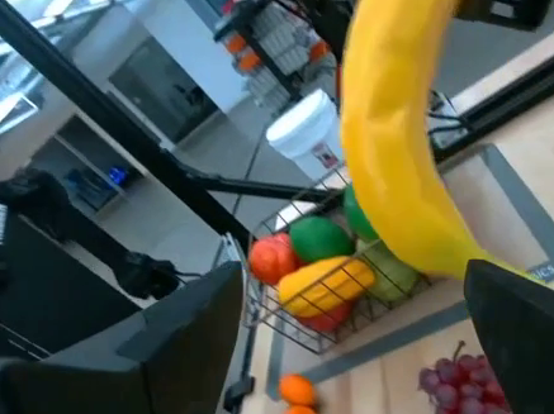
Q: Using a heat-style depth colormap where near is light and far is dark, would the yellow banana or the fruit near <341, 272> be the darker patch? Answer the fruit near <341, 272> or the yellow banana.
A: the fruit
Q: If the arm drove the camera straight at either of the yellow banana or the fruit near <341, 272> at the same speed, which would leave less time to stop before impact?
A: the yellow banana
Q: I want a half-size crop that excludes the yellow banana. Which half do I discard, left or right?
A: right
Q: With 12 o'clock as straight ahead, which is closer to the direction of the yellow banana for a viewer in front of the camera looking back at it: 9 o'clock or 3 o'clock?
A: 9 o'clock
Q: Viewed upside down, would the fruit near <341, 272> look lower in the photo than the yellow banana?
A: no
